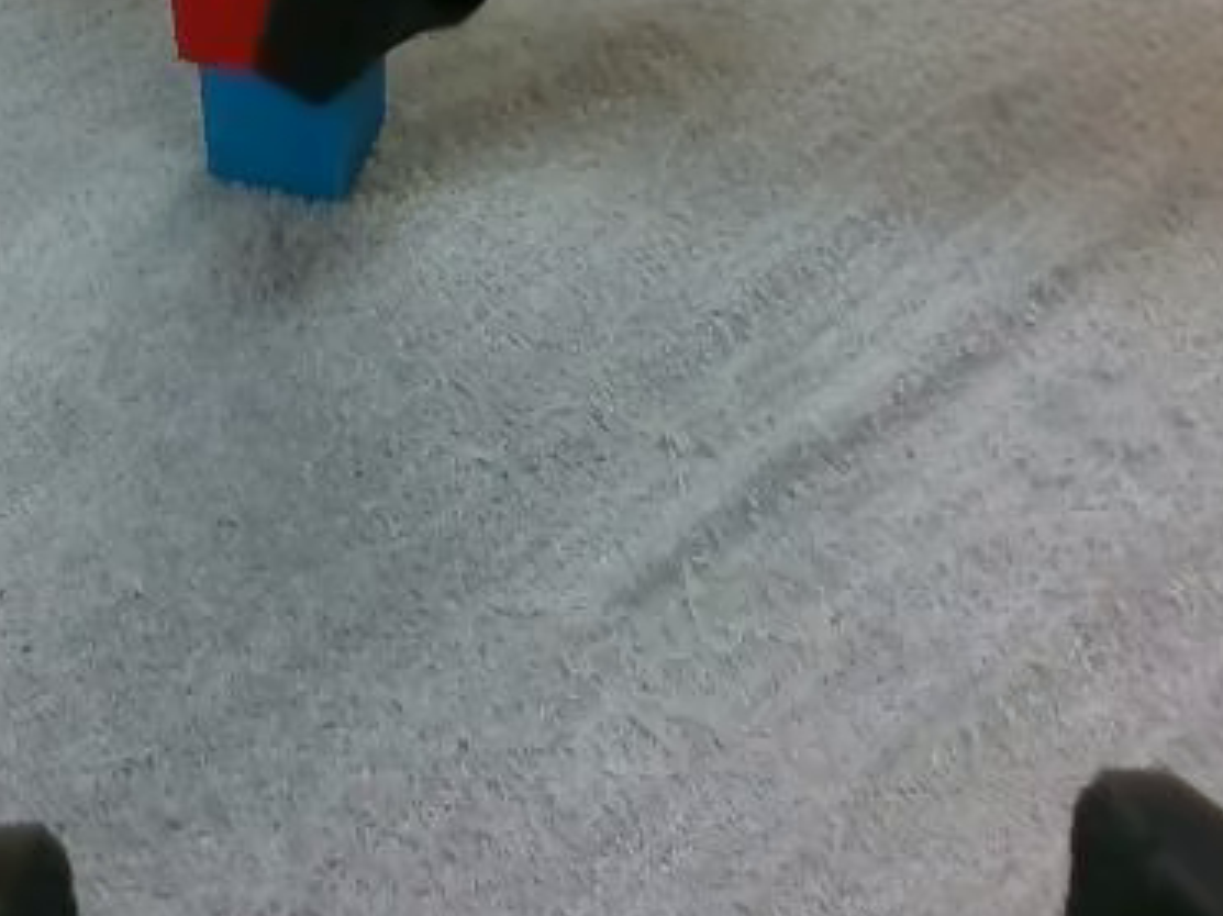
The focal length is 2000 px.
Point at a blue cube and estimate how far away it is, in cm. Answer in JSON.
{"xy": [291, 133], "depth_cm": 52.9}
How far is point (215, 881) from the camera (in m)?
0.41
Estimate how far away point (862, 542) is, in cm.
47.1
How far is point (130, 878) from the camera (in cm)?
40.6
